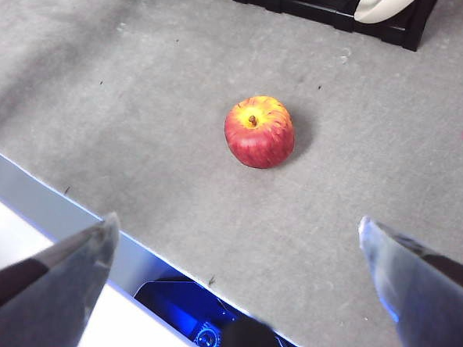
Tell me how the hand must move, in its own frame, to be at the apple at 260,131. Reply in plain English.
Using the gripper's own axes, the move from the fingertips to the apple at 260,131 is 0.7 inches right, 1.0 inches down and 8.2 inches forward.
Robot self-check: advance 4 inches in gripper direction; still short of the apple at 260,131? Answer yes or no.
yes
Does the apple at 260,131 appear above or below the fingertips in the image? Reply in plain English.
In the image, the apple at 260,131 is above the fingertips.
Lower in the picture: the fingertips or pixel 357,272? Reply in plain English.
In the picture, pixel 357,272 appears lower than the fingertips.
